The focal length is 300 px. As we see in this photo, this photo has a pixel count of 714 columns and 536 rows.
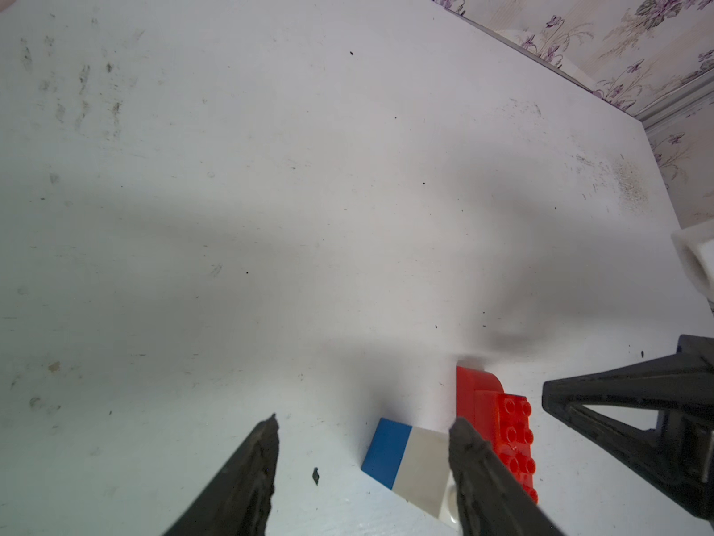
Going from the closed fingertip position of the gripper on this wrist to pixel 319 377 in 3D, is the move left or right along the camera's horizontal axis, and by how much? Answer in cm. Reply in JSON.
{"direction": "left", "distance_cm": 2.7}

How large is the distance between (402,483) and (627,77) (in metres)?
0.779

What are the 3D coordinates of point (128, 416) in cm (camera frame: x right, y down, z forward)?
(-11.4, 7.0, 15.5)

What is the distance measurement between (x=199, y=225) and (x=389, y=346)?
0.151m

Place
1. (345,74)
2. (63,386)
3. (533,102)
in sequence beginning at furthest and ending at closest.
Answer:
(533,102) > (345,74) > (63,386)

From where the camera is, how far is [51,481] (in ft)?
0.455

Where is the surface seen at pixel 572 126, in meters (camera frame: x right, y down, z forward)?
(0.335, -0.206, 0.453)

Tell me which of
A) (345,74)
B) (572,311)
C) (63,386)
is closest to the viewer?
(63,386)

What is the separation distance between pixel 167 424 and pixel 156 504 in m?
0.033

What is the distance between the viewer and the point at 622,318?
0.366 metres

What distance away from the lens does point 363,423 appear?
201mm

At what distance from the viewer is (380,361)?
217 mm

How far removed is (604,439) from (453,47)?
0.407 m

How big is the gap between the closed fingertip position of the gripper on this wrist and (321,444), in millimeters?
108

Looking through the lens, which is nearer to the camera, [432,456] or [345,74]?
[432,456]

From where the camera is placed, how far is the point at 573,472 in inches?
10.44

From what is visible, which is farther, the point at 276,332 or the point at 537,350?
the point at 537,350

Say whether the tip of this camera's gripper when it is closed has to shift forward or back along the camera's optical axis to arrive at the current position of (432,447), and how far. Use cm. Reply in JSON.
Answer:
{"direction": "forward", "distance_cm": 5.6}

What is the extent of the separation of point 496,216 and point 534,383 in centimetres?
15.7

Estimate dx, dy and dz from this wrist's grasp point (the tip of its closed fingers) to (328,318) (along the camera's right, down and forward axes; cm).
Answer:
(-2.2, -1.6, 11.4)

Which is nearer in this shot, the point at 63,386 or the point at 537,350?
the point at 63,386

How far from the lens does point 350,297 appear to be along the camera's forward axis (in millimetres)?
221

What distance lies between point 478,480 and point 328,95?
0.276 metres

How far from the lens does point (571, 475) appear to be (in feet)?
0.864

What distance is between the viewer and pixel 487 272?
0.941ft

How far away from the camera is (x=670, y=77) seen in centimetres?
55.3

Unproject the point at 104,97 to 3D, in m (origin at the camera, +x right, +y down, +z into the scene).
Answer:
(-0.156, -0.099, 0.189)
